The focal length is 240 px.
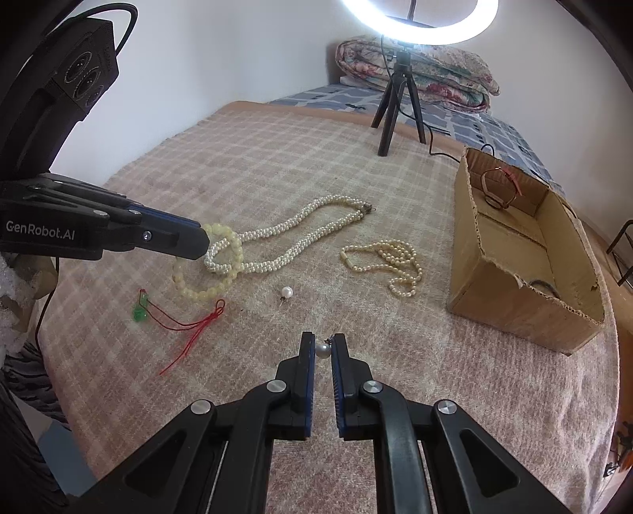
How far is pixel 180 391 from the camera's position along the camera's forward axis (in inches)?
5.55

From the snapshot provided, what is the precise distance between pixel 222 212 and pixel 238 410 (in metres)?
0.238

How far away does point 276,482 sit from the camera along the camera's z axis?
108 millimetres

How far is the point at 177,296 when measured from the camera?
190 millimetres

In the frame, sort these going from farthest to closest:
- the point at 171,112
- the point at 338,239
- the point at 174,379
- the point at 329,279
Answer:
the point at 171,112, the point at 338,239, the point at 329,279, the point at 174,379

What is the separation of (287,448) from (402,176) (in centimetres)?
33.2

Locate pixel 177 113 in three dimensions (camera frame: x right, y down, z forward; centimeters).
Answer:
(-34.7, -39.7, 42.4)

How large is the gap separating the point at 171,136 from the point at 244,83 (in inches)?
11.73

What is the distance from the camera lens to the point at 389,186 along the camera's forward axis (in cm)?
28.4

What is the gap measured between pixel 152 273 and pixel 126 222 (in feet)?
0.505

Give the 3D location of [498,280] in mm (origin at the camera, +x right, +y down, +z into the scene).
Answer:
(118, 3, 128)

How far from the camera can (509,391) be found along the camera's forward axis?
5.24 inches

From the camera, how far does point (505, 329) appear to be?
0.512 ft

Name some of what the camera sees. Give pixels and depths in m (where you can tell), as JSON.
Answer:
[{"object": "yellow bead bracelet", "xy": [236, 247]}, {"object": "small green charm", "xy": [139, 314], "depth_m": 0.178}, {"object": "twisted pearl necklace", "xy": [293, 239]}, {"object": "blanket", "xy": [277, 166], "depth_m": 0.315}, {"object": "pearl earring", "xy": [323, 350], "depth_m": 0.118}, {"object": "cardboard box", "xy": [510, 301], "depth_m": 0.131}]

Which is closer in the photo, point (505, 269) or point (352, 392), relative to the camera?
point (352, 392)

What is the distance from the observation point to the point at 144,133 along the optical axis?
0.377 m

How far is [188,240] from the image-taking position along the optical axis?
0.115 meters

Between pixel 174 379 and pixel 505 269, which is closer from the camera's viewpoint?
pixel 505 269
